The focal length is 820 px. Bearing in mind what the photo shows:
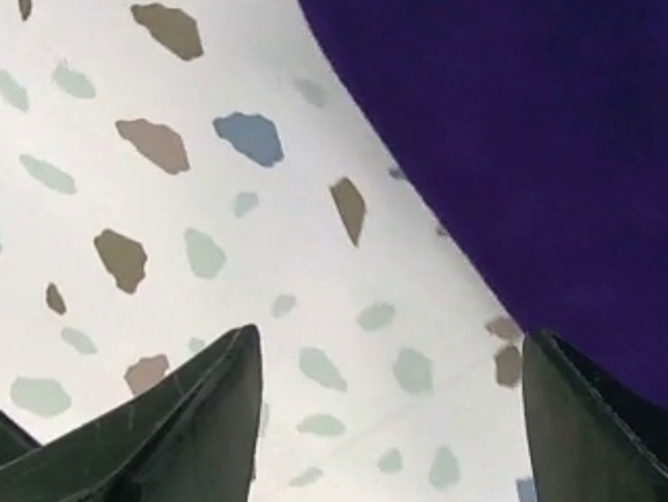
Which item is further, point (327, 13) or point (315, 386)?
point (315, 386)

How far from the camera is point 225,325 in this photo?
0.783 feet

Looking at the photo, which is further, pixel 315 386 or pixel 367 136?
pixel 315 386

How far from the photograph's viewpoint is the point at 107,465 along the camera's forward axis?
86mm

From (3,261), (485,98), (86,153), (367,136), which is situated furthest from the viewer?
(3,261)

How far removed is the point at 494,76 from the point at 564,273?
0.050 m

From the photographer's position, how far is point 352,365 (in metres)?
0.234

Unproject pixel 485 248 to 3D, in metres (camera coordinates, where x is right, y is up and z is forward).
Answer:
(0.036, 0.000, 0.190)

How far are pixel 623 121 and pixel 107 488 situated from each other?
13.0 centimetres

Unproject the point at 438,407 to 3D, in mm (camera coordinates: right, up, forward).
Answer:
(30, -45, 234)

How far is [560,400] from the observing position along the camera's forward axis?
0.116m

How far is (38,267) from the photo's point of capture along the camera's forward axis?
9.66 inches

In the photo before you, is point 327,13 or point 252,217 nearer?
point 327,13

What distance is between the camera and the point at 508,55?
16.8 centimetres

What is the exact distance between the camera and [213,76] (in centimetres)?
20.4

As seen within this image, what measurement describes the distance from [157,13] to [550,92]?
0.314 ft

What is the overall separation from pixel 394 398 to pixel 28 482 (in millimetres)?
163

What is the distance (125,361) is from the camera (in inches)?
10.01

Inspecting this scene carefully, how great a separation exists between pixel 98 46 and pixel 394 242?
89 millimetres

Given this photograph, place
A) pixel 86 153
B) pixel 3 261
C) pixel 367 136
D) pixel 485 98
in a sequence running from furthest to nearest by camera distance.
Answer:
pixel 3 261
pixel 86 153
pixel 367 136
pixel 485 98

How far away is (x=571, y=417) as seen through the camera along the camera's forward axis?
10.9 centimetres

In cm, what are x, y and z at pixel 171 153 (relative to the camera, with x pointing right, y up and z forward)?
(-4.2, 2.5, 21.6)

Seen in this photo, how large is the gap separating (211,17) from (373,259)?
72mm
